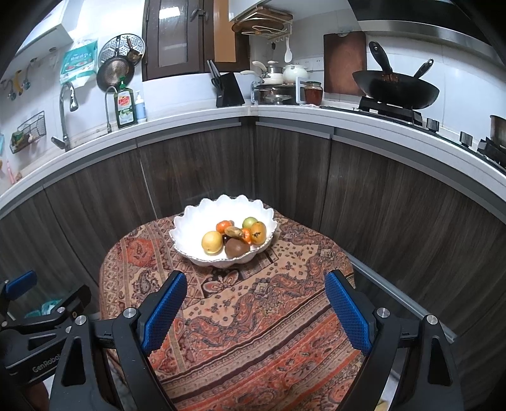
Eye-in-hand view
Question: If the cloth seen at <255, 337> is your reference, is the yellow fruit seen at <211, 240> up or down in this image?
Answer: Up

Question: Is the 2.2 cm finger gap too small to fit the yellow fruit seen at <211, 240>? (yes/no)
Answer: Yes

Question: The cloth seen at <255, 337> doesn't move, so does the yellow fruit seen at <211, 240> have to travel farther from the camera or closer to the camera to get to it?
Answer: Closer

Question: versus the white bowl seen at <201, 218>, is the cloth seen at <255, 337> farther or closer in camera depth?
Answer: Closer

